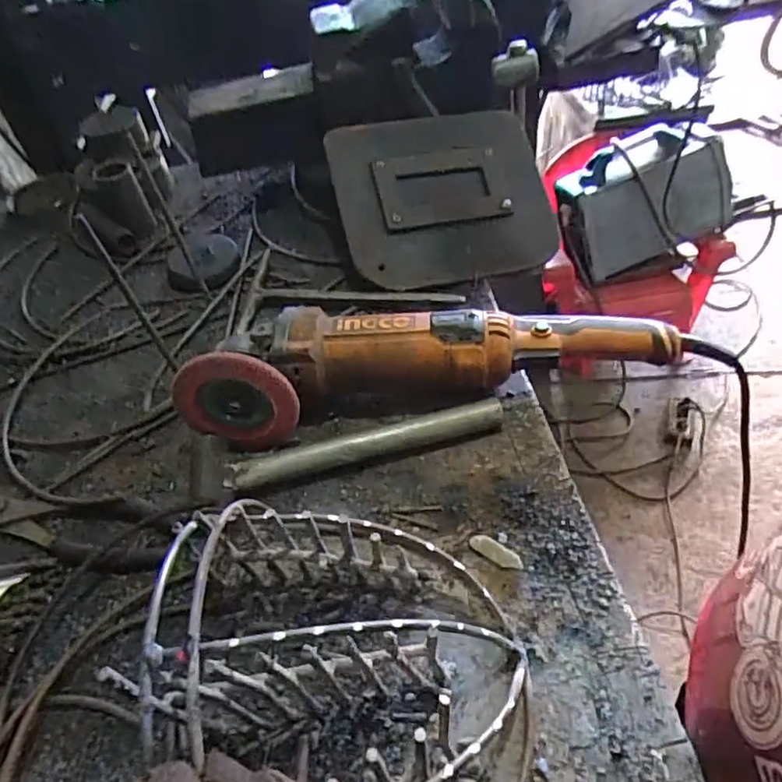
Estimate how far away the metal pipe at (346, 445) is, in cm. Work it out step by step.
Endpoints: (224, 483), (503, 412)
Actual size ≈ 22.5 cm
Apparent size = √((503 - 224)² + (483 - 412)²) = 288 px
Focal length ≈ 610 px
Distance from the camera = focal length · actual size / apparent size = 610 · 22.5 / 288 = 47.7 cm
